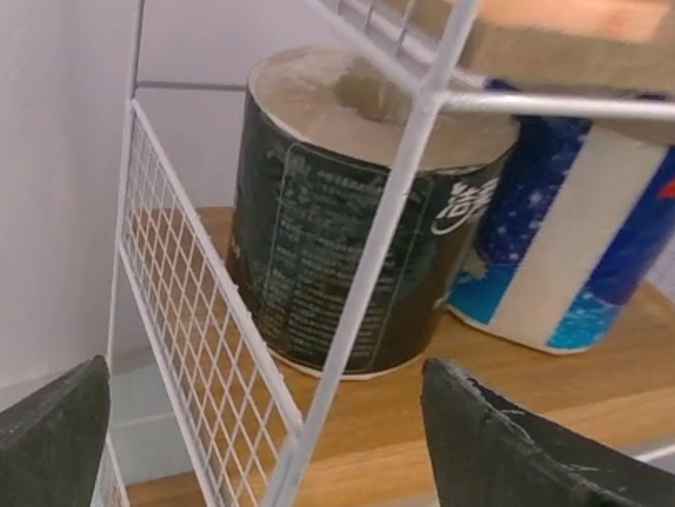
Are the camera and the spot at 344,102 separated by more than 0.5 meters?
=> no
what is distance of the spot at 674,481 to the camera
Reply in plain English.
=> From the lens, the spot at 674,481 is about 8.5 centimeters away.
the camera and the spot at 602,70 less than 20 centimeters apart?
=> yes
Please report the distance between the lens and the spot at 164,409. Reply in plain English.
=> The range from the camera to the spot at 164,409 is 53.7 centimeters.
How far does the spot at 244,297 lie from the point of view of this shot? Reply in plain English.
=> Looking through the camera, the spot at 244,297 is about 26.3 centimeters away.
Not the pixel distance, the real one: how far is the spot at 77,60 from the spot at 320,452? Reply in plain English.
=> distance from the spot at 77,60 to the spot at 320,452 is roughly 30.2 centimeters
